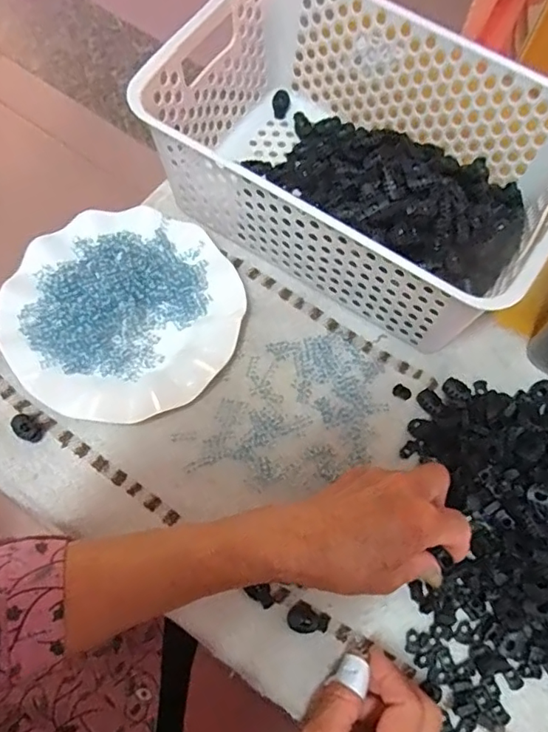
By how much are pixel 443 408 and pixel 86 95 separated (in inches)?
45.97

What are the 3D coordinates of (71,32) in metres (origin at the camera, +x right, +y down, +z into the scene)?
(-0.453, -0.741, 1.261)

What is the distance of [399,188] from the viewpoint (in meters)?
0.456

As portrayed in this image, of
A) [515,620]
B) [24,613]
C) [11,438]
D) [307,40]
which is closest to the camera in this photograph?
[24,613]

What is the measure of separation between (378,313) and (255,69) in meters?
0.261

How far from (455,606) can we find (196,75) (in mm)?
454

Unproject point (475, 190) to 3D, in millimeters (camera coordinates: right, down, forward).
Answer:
(168, -145, 454)

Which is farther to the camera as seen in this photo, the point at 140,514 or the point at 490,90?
the point at 490,90

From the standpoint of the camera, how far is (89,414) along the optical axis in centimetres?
40.0

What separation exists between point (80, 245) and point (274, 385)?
19.9cm

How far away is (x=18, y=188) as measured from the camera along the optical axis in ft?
4.728

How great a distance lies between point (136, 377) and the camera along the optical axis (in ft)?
1.398

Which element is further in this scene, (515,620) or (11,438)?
(11,438)

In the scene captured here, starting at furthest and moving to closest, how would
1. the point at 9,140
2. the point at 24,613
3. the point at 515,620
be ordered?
1. the point at 9,140
2. the point at 515,620
3. the point at 24,613

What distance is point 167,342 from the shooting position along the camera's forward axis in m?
0.441

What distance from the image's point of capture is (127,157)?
1.405 m

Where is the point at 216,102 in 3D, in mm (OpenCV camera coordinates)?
(-51, -230, 487)

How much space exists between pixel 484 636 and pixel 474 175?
0.366m

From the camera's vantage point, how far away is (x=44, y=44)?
1.242 metres

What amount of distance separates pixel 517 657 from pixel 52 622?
307 mm

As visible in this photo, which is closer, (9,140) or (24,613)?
(24,613)

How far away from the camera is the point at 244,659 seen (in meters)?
0.358

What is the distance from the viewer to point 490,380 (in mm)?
436
